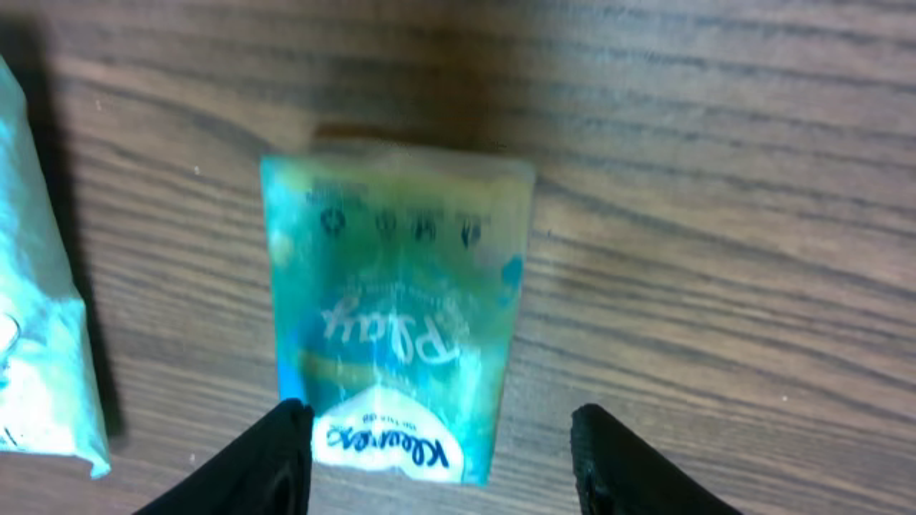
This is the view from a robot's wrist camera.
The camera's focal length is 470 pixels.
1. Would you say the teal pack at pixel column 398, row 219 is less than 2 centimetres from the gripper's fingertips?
No.
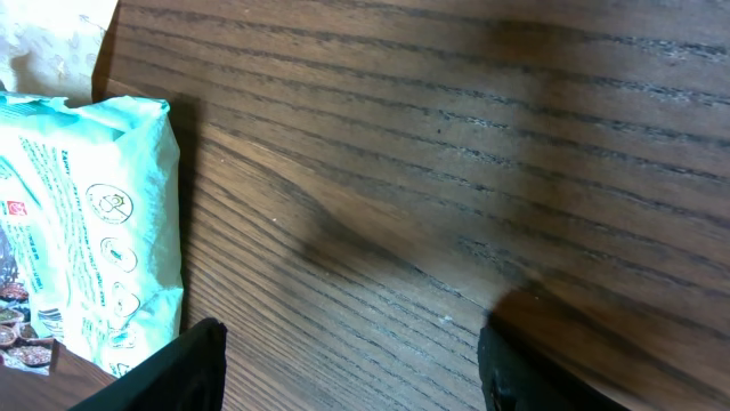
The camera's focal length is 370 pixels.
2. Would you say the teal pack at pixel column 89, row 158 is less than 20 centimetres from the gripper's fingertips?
Yes.
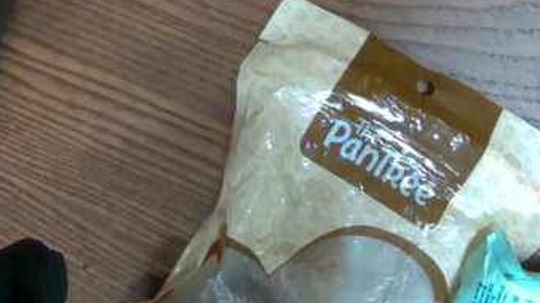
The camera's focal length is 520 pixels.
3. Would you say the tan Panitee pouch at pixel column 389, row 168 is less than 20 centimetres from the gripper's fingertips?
Yes.
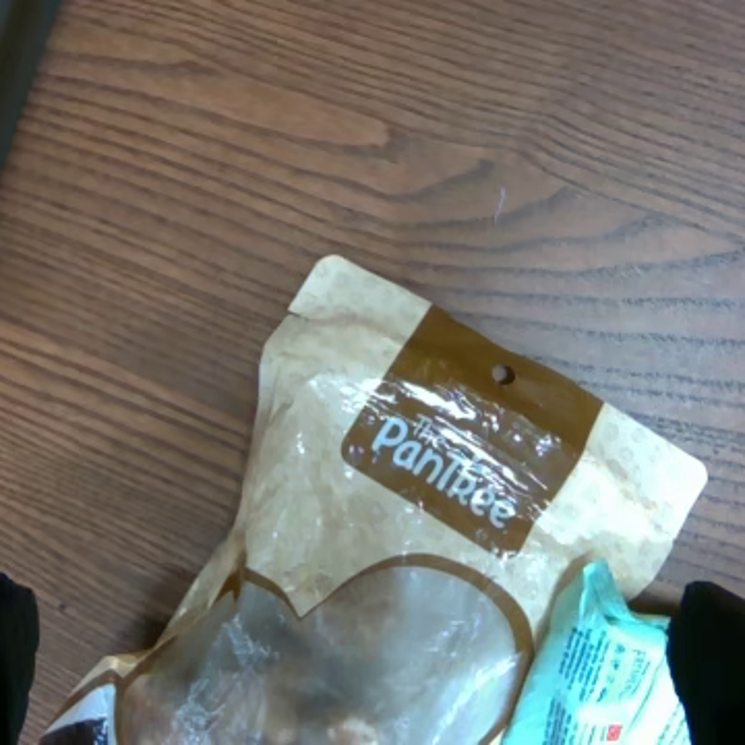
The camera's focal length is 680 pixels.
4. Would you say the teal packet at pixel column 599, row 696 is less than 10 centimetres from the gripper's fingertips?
No.
